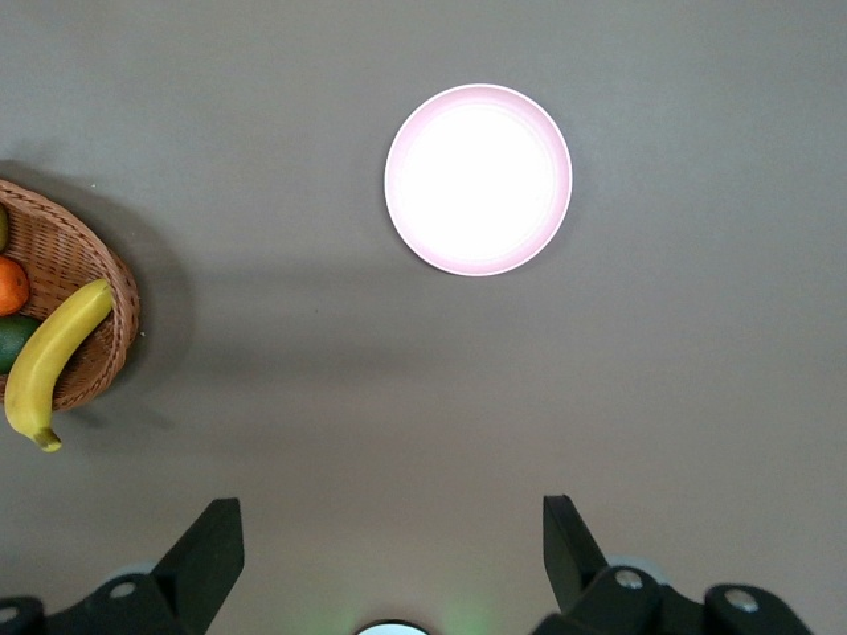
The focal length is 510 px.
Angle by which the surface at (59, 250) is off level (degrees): 5
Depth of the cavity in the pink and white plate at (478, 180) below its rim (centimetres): 1.6
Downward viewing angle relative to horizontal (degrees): 77
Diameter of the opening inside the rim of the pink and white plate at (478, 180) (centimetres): 17.9
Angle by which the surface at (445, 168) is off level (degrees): 1
